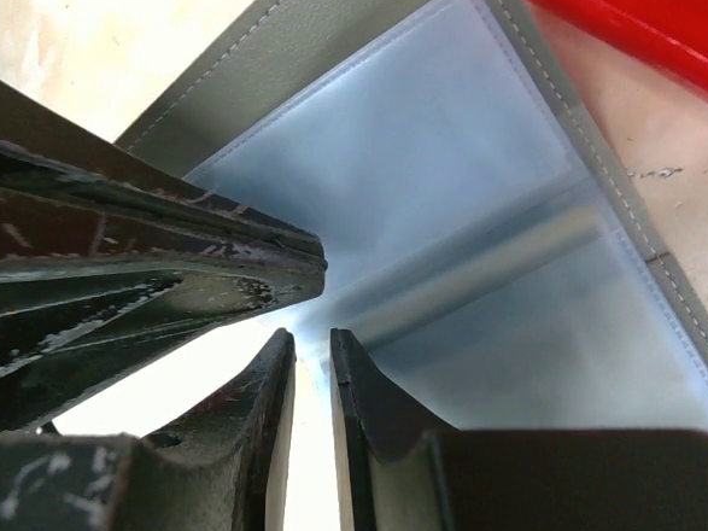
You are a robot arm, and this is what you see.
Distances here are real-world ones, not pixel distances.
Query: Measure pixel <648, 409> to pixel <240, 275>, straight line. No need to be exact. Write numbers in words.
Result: ten centimetres
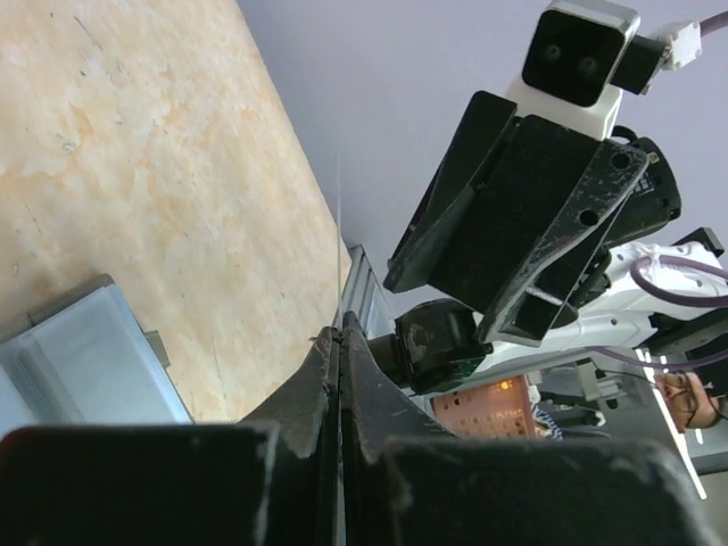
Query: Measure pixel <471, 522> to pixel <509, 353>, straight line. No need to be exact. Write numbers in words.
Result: fifty-three centimetres
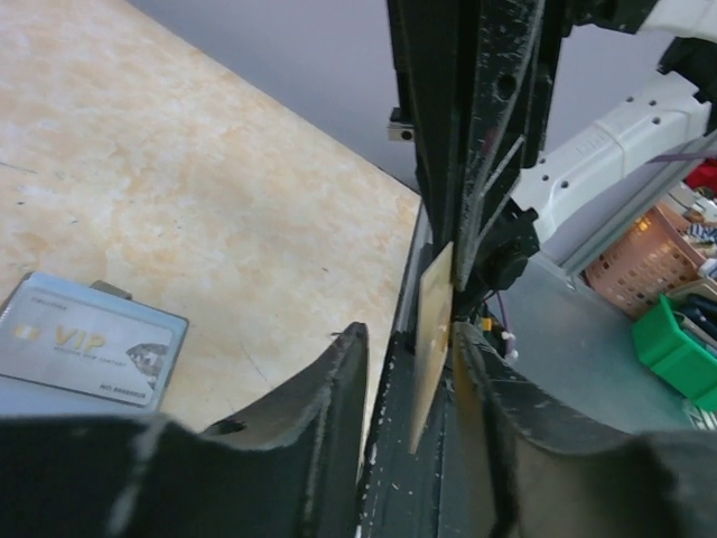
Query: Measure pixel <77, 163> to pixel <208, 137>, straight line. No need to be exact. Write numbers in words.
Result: sixteen centimetres
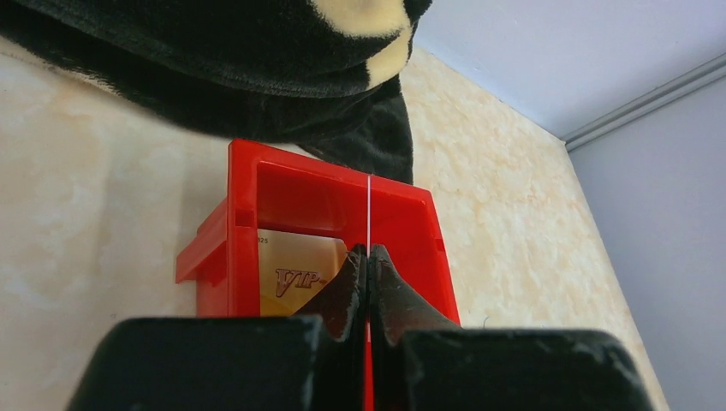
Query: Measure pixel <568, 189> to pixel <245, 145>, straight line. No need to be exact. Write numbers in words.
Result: sixty-two centimetres
